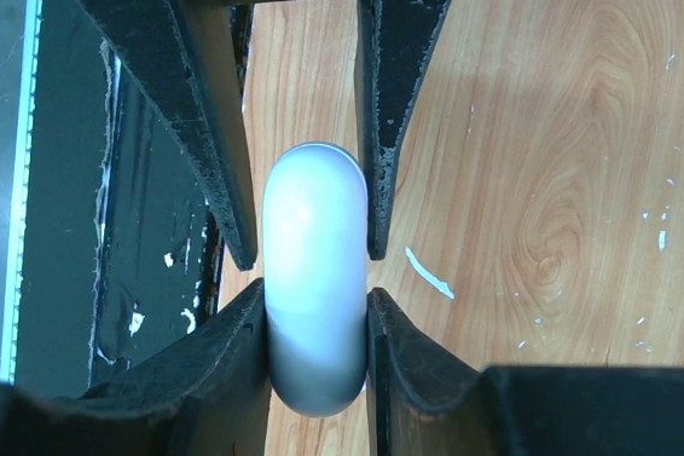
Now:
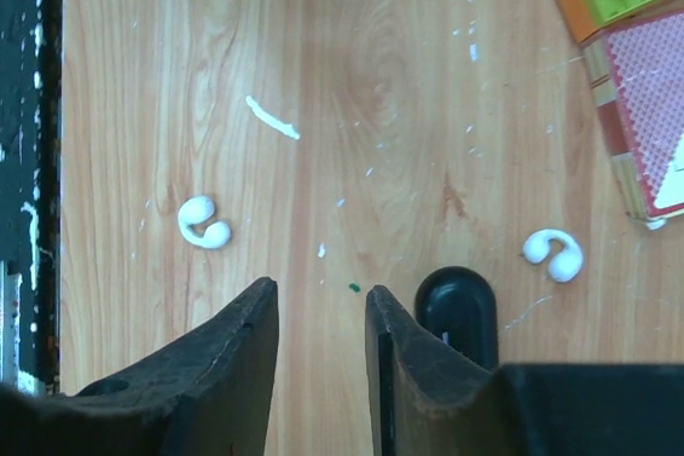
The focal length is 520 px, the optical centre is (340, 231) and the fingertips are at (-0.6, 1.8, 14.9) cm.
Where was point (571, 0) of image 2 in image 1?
out of view
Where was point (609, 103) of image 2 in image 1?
out of view
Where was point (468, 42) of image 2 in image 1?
[658, 228]
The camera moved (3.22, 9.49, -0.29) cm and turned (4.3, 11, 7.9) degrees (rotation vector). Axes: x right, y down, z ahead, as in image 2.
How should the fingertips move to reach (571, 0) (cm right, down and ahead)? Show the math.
Same point in image 1: out of view, so can't triangulate
Estimated depth ~ 24.3 cm
Right of the camera = (x - centre x) * depth / focal length = (571 - 340) * 24.3 / 520 = 10.8 cm
Down from the camera = (y - centre y) * depth / focal length = (0 - 231) * 24.3 / 520 = -10.8 cm
From the fingertips = (right, down, depth) - fingertips = (10.8, -10.8, 24.3) - (-0.6, 1.8, 14.9) = (11.4, -12.6, 9.4) cm
If I closed now, would that point be between the fingertips? no
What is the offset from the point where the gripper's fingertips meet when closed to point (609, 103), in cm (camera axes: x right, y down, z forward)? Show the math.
Same point in image 1: out of view, so can't triangulate
Estimated depth ~ 24.4 cm
Right of the camera ~ 12.8 cm
Down from the camera ~ -6.1 cm
From the fingertips = (right, down, depth) - fingertips = (12.8, -6.1, 24.4) - (-0.6, 1.8, 14.9) = (13.4, -7.9, 9.5) cm
If I closed now, would that point be between the fingertips? no
